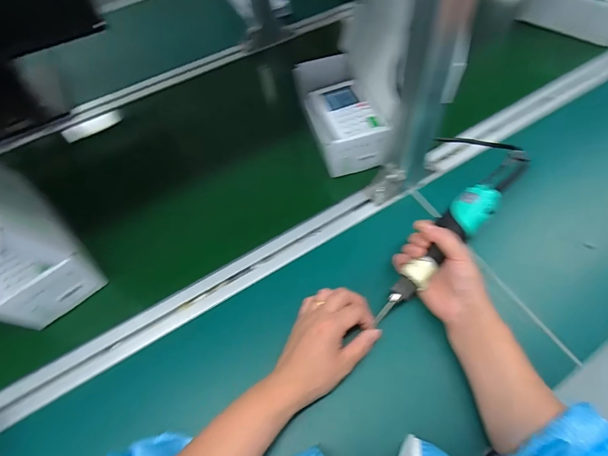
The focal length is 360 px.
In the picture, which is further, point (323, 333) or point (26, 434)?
point (26, 434)

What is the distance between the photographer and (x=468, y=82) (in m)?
0.739

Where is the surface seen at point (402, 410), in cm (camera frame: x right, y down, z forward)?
(10.8, 19.9, 38.1)

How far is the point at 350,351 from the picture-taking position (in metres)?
0.373

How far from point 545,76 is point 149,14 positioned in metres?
0.798

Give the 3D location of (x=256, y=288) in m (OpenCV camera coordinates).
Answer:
(-0.059, 0.078, 0.465)

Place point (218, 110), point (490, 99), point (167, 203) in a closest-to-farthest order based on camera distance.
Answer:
point (167, 203), point (490, 99), point (218, 110)

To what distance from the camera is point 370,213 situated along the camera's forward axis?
19.66 inches

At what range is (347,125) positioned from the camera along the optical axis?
0.508 meters

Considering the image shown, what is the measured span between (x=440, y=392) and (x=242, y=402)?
209 millimetres

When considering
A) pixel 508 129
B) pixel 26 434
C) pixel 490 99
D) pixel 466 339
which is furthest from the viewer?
pixel 490 99

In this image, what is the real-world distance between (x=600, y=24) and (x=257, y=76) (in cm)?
67.5

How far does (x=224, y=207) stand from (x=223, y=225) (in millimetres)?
32

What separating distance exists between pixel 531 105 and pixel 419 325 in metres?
0.439

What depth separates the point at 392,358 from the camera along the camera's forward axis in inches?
15.96

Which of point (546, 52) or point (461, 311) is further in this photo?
point (546, 52)

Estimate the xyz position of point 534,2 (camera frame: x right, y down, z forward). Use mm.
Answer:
(454, -444, 667)

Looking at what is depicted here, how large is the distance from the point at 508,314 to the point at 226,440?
346 millimetres

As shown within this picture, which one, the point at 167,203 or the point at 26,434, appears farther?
the point at 167,203

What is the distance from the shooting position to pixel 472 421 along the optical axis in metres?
0.355

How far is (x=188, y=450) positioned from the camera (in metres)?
0.346

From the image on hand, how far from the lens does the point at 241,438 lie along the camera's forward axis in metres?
0.336

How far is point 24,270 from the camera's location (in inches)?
17.10
